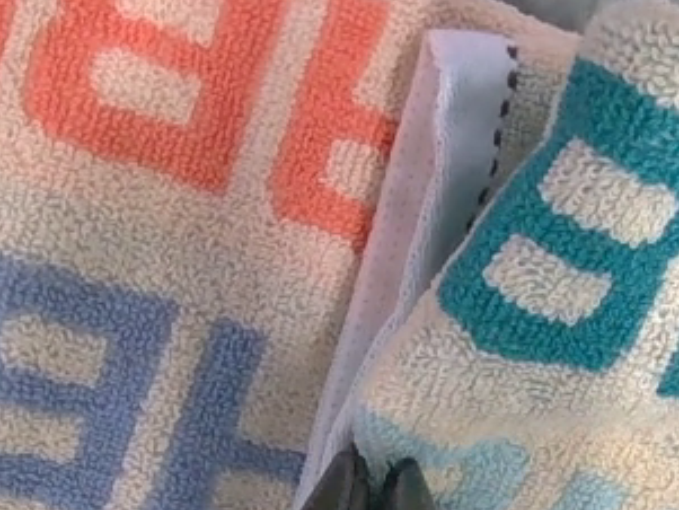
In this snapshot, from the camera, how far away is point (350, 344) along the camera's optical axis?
15.2 centimetres

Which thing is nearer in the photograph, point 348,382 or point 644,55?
point 644,55

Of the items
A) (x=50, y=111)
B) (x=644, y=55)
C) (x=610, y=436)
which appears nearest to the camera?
(x=644, y=55)

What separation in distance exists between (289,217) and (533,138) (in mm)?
43

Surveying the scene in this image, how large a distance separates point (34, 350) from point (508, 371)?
0.266 ft

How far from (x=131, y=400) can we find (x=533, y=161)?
79mm

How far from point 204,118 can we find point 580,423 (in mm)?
80

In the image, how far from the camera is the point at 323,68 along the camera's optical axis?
15.4 centimetres

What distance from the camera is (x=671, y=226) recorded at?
11.4cm

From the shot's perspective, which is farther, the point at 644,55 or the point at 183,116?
the point at 183,116

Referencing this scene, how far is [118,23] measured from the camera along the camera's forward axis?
0.501ft

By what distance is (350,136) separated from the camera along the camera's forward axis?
0.155 meters

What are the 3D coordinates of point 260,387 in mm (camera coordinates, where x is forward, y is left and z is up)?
(155, 14, -23)

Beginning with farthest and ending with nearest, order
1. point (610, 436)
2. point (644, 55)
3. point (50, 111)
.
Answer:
point (50, 111) > point (610, 436) > point (644, 55)

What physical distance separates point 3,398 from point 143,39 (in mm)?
65

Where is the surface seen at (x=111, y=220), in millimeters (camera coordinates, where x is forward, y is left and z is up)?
(153, 38, 5)

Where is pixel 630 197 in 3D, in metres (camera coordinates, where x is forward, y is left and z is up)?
(0.113, -0.037, 0.007)

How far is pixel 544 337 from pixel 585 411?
1.5 cm

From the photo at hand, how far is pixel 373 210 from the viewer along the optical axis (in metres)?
0.156

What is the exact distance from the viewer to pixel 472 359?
0.419 feet

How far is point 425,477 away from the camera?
134 mm

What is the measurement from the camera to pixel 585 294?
0.393ft
